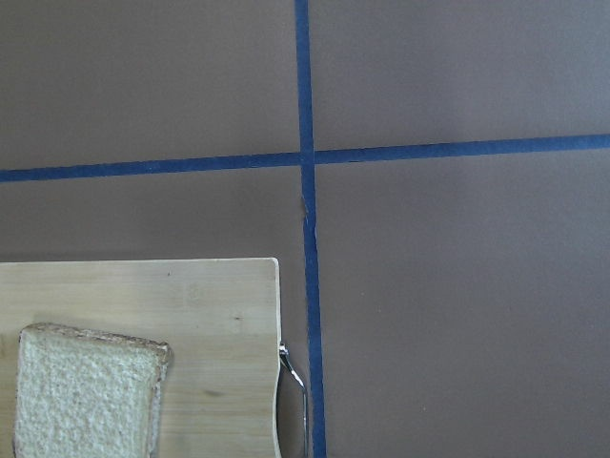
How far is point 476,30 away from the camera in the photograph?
13.00 inches

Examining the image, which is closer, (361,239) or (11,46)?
(361,239)

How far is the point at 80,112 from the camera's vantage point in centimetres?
35.2

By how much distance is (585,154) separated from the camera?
0.323 metres

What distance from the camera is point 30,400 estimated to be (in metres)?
0.331

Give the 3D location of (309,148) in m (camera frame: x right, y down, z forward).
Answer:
(0.002, -0.061, 0.338)

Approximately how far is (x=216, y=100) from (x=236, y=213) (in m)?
0.089

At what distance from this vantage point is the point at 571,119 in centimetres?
32.4

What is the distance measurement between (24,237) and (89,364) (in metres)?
0.117

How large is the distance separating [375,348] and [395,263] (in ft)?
0.216

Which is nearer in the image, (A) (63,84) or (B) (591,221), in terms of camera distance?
(B) (591,221)

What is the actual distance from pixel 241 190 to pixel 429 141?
0.484ft

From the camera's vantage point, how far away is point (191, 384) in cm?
33.0

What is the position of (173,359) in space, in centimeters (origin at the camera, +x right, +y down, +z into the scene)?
(-9.9, 9.9, 33.2)

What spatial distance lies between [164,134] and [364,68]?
16.4cm

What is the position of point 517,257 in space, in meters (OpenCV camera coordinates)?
(0.156, 0.022, 0.326)

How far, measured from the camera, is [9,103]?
357mm

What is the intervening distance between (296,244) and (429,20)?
0.647 ft

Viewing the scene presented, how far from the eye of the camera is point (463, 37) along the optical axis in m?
0.331

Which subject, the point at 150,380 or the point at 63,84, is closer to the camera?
the point at 150,380

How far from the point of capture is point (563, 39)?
1.067 feet
